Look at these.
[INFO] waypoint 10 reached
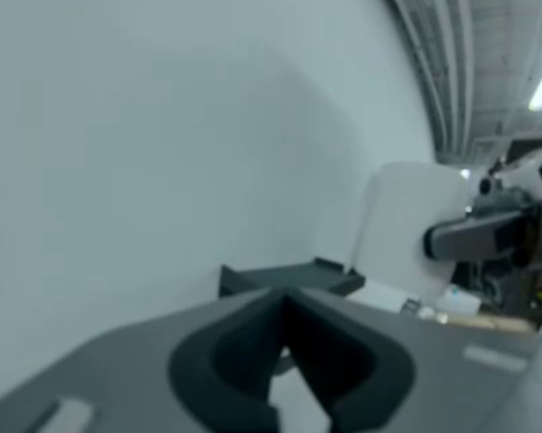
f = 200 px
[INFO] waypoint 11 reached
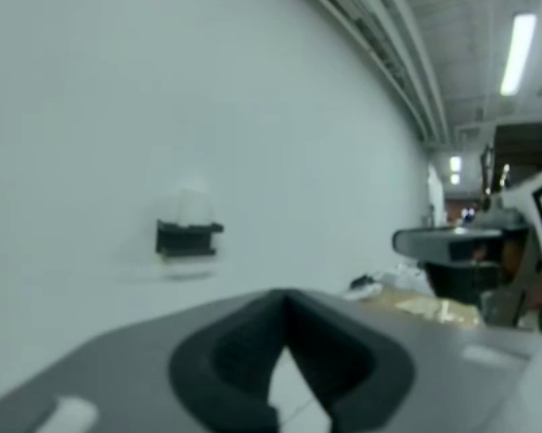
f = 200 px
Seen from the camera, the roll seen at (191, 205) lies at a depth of 525 mm.
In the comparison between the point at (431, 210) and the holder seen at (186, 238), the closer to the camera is the holder seen at (186, 238).
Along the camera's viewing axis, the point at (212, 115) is 609 mm out.
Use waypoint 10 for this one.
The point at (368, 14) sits 521 mm from the camera.
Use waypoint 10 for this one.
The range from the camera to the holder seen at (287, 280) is 224 mm.
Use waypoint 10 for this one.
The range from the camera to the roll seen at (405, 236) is 137 mm.
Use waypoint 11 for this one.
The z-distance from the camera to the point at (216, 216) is 658 mm.
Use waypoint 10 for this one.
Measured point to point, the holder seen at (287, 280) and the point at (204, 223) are 108 mm apart.
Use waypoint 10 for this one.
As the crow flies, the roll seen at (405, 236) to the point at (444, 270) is 44 mm.
